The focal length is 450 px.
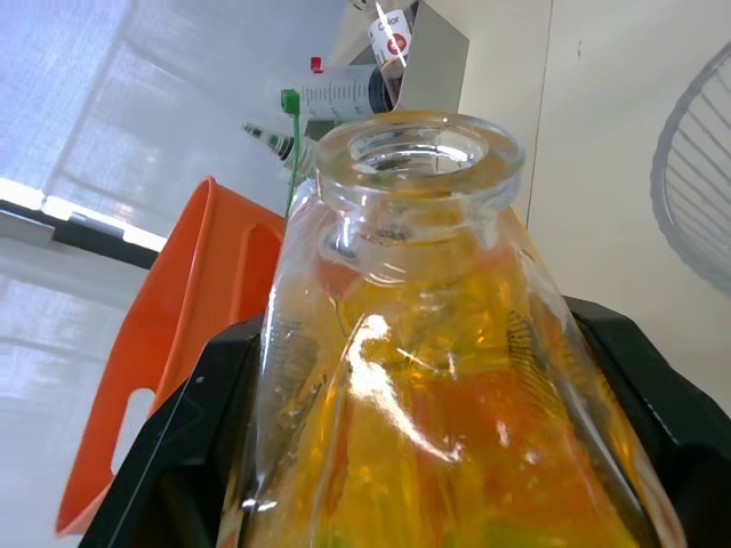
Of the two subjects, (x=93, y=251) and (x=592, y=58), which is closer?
(x=592, y=58)

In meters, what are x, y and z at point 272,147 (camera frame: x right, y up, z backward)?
(-0.048, 0.066, -0.237)

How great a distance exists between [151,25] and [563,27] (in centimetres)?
62.6

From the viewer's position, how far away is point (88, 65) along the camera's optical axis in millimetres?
608

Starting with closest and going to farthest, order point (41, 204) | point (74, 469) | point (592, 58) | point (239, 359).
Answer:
1. point (239, 359)
2. point (592, 58)
3. point (74, 469)
4. point (41, 204)

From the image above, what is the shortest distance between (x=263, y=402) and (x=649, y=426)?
2.14 inches

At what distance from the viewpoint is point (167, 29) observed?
2.206 feet

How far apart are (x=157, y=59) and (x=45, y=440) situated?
0.532 meters

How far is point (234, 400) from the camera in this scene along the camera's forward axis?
0.065 m

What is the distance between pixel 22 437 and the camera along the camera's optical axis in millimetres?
503

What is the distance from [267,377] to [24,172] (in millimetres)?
640

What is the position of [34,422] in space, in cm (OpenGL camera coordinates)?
(-37.9, -17.3, -51.1)

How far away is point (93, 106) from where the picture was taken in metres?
0.601

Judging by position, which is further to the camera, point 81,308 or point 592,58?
point 81,308

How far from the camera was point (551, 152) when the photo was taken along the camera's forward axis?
249mm

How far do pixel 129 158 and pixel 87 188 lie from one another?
0.071 m

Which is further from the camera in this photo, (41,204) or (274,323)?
(41,204)

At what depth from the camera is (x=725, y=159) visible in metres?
0.165

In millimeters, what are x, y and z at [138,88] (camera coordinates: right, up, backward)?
(-322, 264, -636)

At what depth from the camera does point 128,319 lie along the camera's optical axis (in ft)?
1.126

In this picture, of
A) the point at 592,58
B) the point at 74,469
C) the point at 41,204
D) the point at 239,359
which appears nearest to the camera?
the point at 239,359

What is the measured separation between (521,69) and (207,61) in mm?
566

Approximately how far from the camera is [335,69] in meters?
0.374
